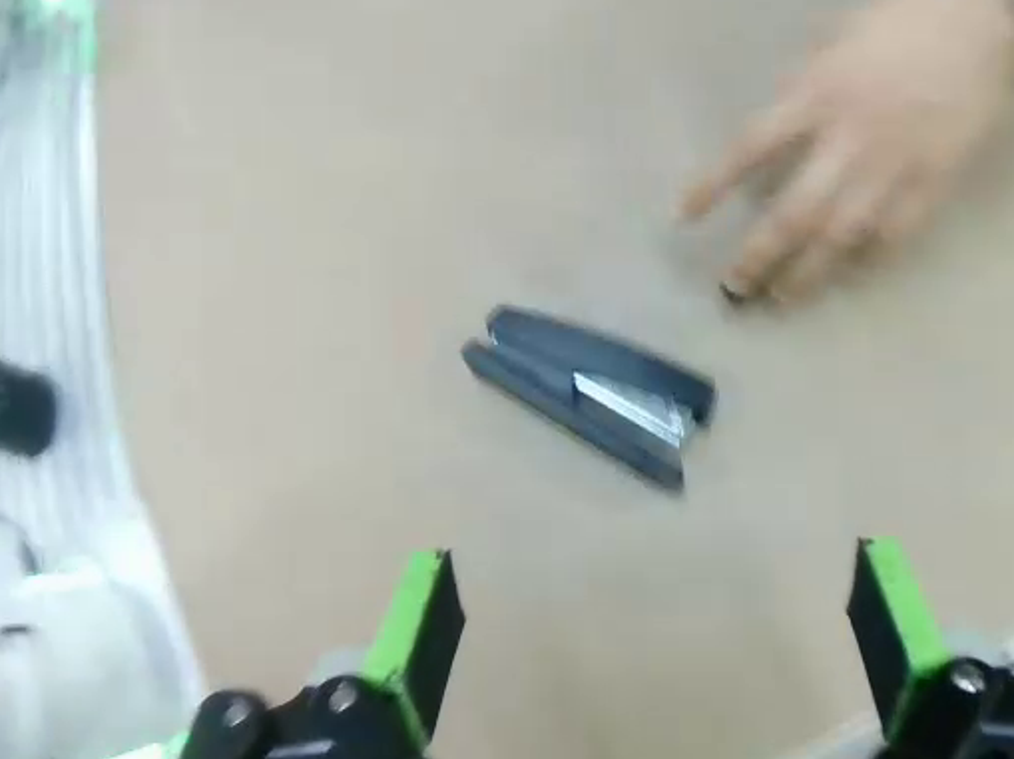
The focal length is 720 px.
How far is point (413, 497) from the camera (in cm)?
34.8
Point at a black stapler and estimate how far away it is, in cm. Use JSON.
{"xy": [618, 395], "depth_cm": 33.5}
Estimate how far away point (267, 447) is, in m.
0.354
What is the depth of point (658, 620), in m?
0.334
